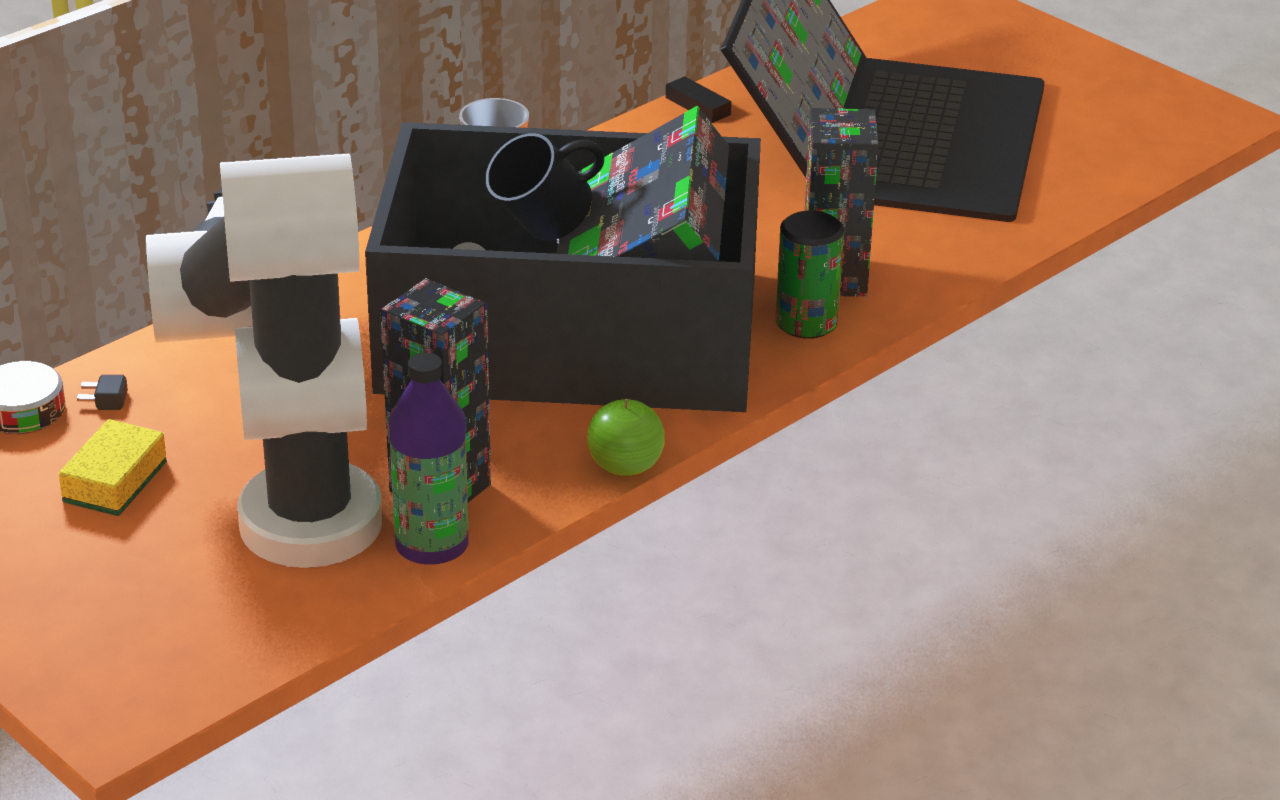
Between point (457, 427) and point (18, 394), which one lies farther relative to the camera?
point (18, 394)

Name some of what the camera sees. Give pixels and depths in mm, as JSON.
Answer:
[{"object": "block", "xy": [698, 96], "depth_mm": 3203}, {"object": "box", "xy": [658, 196], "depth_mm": 2667}]

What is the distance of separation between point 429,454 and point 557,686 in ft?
3.318

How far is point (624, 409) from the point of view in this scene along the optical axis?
2582 mm

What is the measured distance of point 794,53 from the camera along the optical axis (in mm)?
3118

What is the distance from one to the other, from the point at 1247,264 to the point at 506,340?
190.5 cm

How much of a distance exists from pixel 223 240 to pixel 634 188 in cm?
50.8

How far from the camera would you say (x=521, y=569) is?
8.269ft

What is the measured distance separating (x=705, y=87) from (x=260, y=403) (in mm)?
1005

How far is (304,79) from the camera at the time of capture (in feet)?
10.783

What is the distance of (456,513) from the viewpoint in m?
2.474

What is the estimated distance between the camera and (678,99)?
3220 millimetres

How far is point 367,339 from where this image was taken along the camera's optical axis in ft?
9.187

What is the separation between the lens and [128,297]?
3.239 m

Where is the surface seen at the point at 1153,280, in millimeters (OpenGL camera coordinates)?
(802, 187, -4182)

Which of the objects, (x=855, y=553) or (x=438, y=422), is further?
(x=855, y=553)

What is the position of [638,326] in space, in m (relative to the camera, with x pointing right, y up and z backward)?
(-0.001, 0.073, -2.651)

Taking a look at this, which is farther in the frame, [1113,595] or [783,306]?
[1113,595]
